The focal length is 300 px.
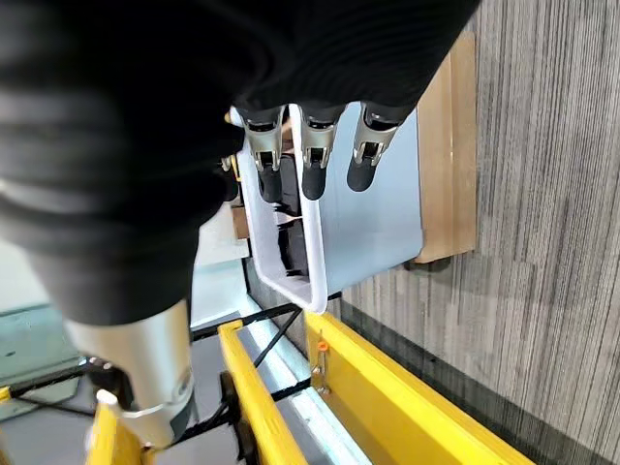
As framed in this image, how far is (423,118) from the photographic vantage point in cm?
57.6

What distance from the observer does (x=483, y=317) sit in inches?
28.12

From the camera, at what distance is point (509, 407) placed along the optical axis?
700mm

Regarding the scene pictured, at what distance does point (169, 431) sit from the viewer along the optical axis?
7.8 cm

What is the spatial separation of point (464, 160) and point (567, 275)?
0.284m

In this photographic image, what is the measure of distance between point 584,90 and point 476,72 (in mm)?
199

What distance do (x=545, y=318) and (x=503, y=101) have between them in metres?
0.425

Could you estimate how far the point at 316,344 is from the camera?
1.172 m

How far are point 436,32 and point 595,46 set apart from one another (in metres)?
0.618

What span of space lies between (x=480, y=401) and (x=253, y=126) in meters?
0.917

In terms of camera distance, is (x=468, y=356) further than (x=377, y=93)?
Yes

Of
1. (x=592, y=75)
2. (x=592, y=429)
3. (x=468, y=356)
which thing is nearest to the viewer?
(x=592, y=75)

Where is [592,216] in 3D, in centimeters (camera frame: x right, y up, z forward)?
(48.5, 5.2, 49.3)

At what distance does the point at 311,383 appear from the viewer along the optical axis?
1.263 meters

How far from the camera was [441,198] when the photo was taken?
62.7cm

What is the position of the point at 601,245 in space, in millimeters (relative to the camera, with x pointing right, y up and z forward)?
(498, 4, 491)

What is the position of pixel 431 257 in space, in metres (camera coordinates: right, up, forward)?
(0.287, -0.019, 0.643)

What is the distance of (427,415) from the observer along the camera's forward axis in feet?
2.260

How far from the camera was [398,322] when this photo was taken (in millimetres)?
983

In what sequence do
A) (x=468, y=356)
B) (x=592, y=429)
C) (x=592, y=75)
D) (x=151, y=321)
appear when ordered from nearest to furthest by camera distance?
(x=151, y=321) → (x=592, y=75) → (x=592, y=429) → (x=468, y=356)

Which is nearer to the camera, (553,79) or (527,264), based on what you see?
(553,79)

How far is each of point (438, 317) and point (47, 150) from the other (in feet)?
3.014

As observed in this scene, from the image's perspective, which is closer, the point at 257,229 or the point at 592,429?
the point at 592,429
